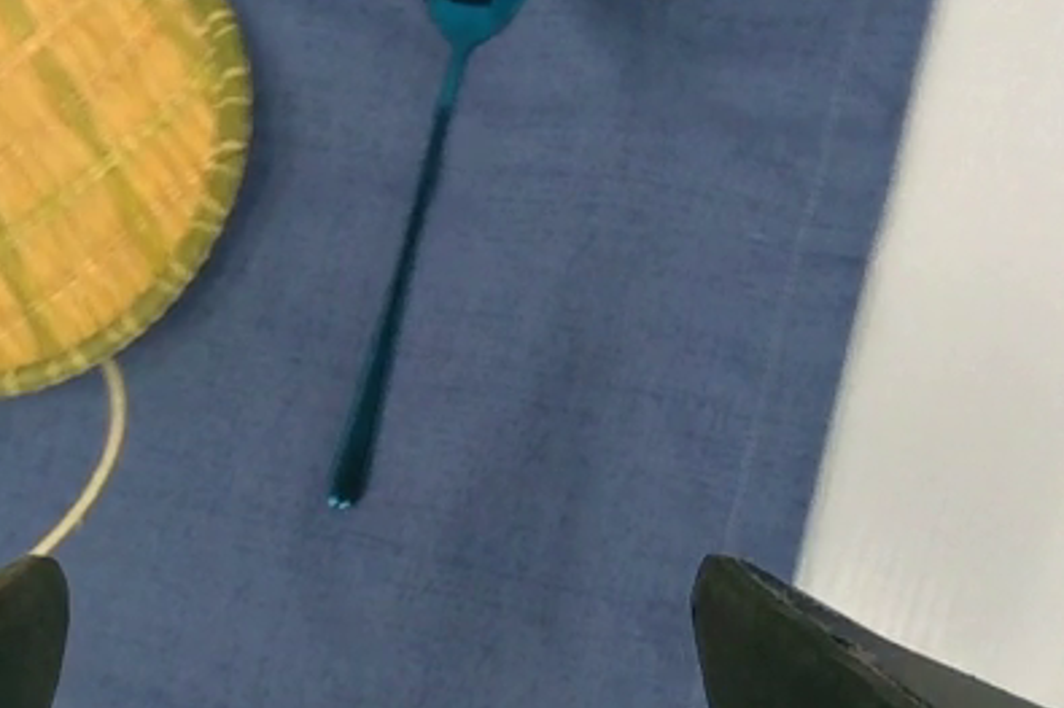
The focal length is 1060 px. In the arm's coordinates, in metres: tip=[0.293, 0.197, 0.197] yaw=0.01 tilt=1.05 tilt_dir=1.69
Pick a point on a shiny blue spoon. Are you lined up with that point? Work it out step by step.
Shiny blue spoon: pixel (410, 227)
Spot straight below the gripper: (492, 602)
Error right in the picture ≈ -0.025 m
Error up in the picture ≈ 0.119 m
Picture right, in the arm's axes = (cos(yaw), sin(yaw)) = (cos(0.01), sin(0.01)) = (1.000, 0.010)
Picture up, in the arm's axes = (-sin(yaw), cos(yaw)) = (-0.010, 1.000)
Move = error right × picture right + error up × picture up = -0.025 × (1.000, 0.010) + 0.119 × (-0.010, 1.000) = (-0.026, 0.119) m
Target = tip + move = (0.293, 0.197) + (-0.026, 0.119) = (0.267, 0.316) m
Length of the move = √((-0.026)² + 0.119²) = 0.122 m
Lined up (within 0.02 m)? 0.122 ≥ 0.02, so no
